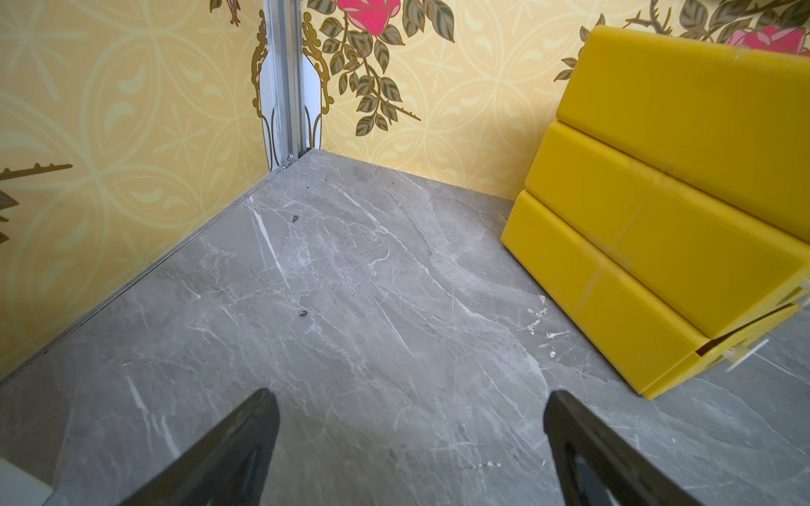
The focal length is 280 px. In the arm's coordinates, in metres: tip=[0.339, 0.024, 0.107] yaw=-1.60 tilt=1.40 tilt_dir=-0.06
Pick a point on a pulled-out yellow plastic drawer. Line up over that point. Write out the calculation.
Pulled-out yellow plastic drawer: at (724, 266)
Going straight down, the gripper lands at: (374, 504)
Error right in the image ≈ 0.202 m
Error up in the image ≈ 0.090 m
Image right, in the arm's axes = (cos(yaw), sin(yaw)) = (cos(-1.60), sin(-1.60)) = (-0.029, -1.000)
Image up, in the arm's axes = (-sin(yaw), cos(yaw)) = (1.000, -0.029)
Move = error right · image right + error up · image up = 0.202 · (-0.029, -1.000) + 0.090 · (1.000, -0.029) = (0.084, -0.205) m
Goal = tip + move = (0.339, 0.024) + (0.084, -0.205) = (0.423, -0.181) m
Distance to move = √(0.084² + (-0.205)²) = 0.222 m
Already lined up (within 0.02 m)? 0.222 ≥ 0.02, so no
